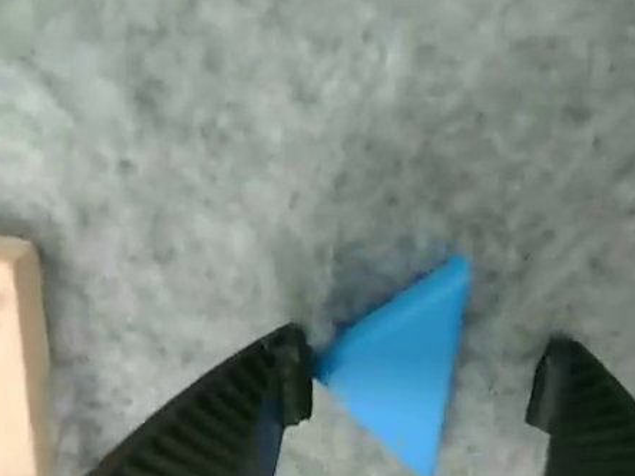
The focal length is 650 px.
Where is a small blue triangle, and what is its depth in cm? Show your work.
Pixel: (397, 363)
Edges: (331, 344), (453, 369)
Size in pixels = √((453 − 331)² + (369 − 344)²) = 125 px
True size ≈ 2.2 cm
Depth = focal length × true size ÷ size in pixels = 650 × 2.2 ÷ 125 = 11.4 cm
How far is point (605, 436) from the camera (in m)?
0.093
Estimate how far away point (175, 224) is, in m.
0.109
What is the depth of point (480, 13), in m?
0.093
